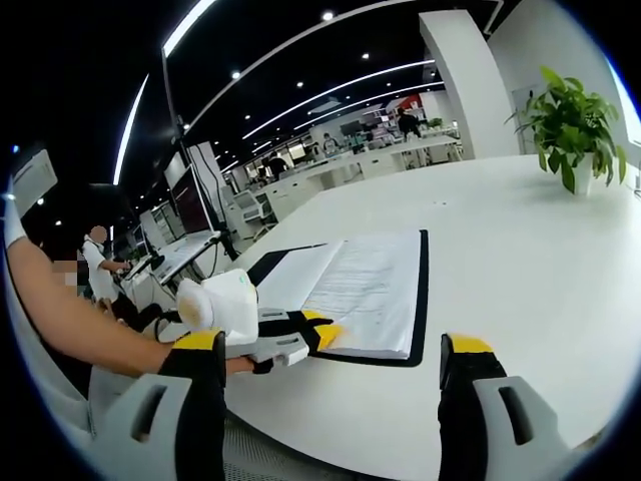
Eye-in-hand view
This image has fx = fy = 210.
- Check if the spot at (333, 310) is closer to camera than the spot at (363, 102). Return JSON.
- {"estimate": true}
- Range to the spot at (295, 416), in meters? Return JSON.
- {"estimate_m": 0.18}
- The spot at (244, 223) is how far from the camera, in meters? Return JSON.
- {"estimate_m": 3.50}
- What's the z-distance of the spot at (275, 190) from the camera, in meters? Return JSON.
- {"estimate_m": 2.96}
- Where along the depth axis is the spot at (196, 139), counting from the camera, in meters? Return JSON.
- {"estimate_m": 3.86}
